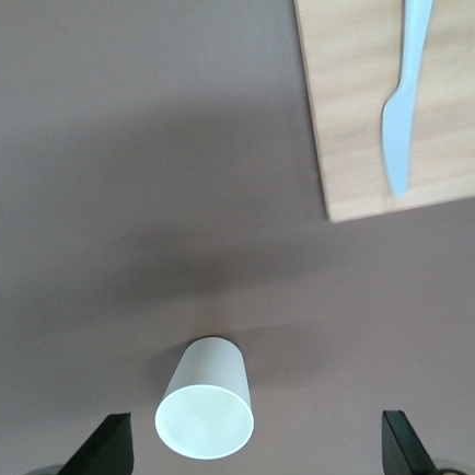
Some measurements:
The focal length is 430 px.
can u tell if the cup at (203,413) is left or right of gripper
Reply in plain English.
Should be left.

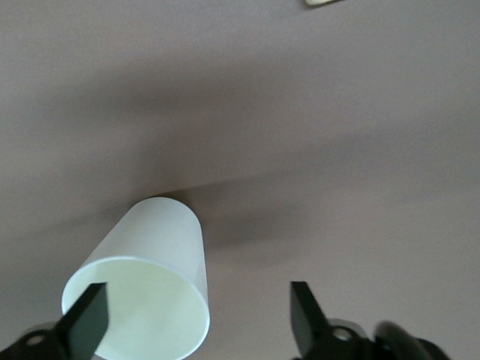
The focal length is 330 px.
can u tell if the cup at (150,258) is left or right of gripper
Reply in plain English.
Should be left.

